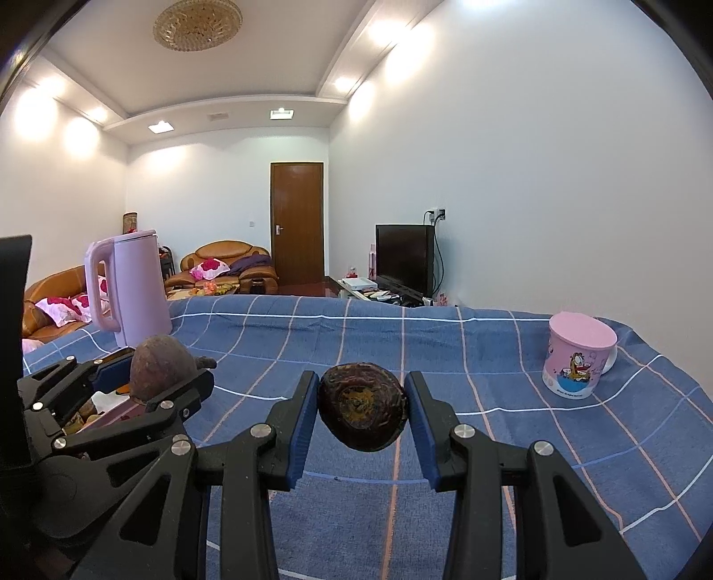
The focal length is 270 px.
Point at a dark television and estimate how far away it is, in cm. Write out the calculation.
Location: (404, 248)
Edge pixels: (405, 224), (405, 294)
Apparent span = 294 − 224 = 70 px
Physical span ≈ 47.6 cm
Distance = focal length × physical span ÷ apparent span = 270 × 47.6 ÷ 70 = 183.6 cm
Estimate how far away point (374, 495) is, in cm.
16.9
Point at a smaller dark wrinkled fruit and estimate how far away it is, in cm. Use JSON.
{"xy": [362, 403], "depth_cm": 10.7}
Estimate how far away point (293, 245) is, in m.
4.291
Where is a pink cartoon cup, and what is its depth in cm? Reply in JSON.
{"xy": [583, 345], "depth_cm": 23.1}
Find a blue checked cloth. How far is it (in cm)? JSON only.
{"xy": [362, 516], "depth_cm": 15.0}
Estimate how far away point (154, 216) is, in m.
3.301
